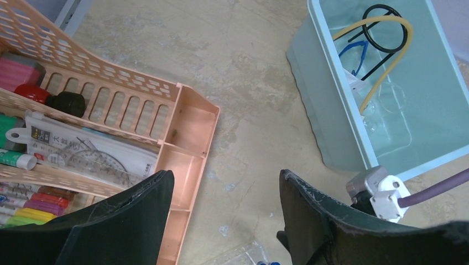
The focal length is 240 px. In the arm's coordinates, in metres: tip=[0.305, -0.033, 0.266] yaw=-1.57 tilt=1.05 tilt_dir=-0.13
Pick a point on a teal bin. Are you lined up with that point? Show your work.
Teal bin: pixel (419, 139)
Spot straight below the gripper: (200, 180)
Error right in the image ≈ 0.392 m
Error up in the image ≈ 0.075 m
Image right, in the arm's axes = (cos(yaw), sin(yaw)) = (cos(-1.57), sin(-1.57)) = (0.001, -1.000)
Image up, in the arm's axes = (-sin(yaw), cos(yaw)) = (1.000, 0.001)
Move = error right × image right + error up × image up = 0.392 × (0.001, -1.000) + 0.075 × (1.000, 0.001) = (0.075, -0.392) m
Target = tip + move = (0.305, -0.033) + (0.075, -0.392) = (0.380, -0.425) m
Distance to move = √(0.075² + (-0.392)²) = 0.399 m
Lined up (within 0.02 m)? 0.399 ≥ 0.02, so no
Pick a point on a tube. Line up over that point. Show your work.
Tube: pixel (385, 17)
Spot straight below the gripper: (200, 180)
Error right in the image ≈ 0.251 m
Error up in the image ≈ 0.233 m
Image right, in the arm's axes = (cos(yaw), sin(yaw)) = (cos(-1.57), sin(-1.57)) = (0.001, -1.000)
Image up, in the arm's axes = (-sin(yaw), cos(yaw)) = (1.000, 0.001)
Move = error right × image right + error up × image up = 0.251 × (0.001, -1.000) + 0.233 × (1.000, 0.001) = (0.233, -0.251) m
Target = tip + move = (0.305, -0.033) + (0.233, -0.251) = (0.538, -0.284) m
Distance to move = √(0.233² + (-0.251)²) = 0.342 m
Already lined up (within 0.02 m)? 0.342 ≥ 0.02, so no
